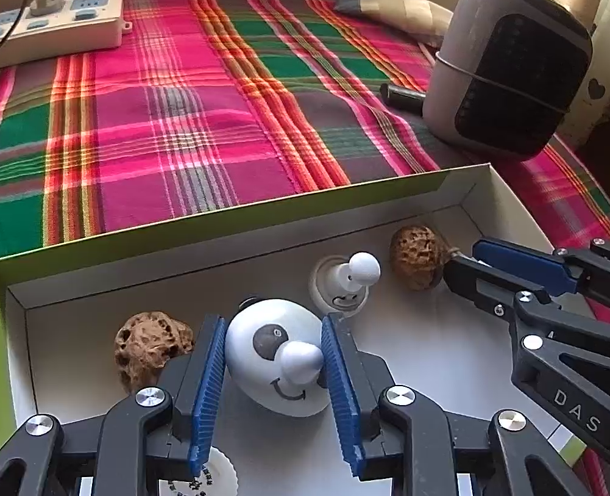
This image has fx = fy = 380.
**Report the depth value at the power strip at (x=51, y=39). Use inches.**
8.0 in.

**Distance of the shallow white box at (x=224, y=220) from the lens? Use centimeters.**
13.0 cm.

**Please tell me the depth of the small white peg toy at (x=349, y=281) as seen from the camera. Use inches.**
5.5 in.

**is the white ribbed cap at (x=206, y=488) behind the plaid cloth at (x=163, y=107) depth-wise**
Nope.

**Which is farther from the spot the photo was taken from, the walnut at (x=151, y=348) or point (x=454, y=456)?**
The walnut at (x=151, y=348).

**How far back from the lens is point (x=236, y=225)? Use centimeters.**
13.5 cm.

